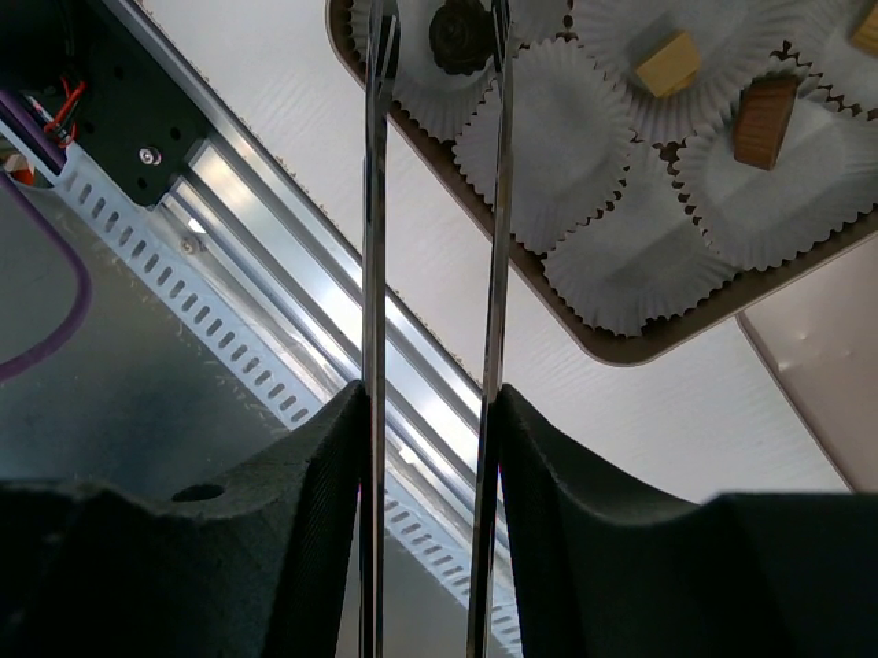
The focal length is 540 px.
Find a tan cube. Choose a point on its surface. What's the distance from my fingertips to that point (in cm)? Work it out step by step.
Where the fingertips would meet: pixel (431, 393), depth ≈ 14.9 cm
Tan cube: pixel (668, 71), depth ≈ 19.6 cm
Ahead = object depth - fingertip depth = 19.6 - 14.9 = 4.7 cm
Right of the fingertips ≈ 8.7 cm
Down from the fingertips ≈ -11.2 cm
Distance = √(ahead² + right² + down²) = √(4.7² + 8.7² + (-11.2)²) = 14.9 cm
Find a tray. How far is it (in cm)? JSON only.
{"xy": [751, 287], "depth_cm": 20.5}
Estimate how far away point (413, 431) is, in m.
0.335
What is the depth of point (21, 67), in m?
0.256
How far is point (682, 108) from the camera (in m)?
0.200
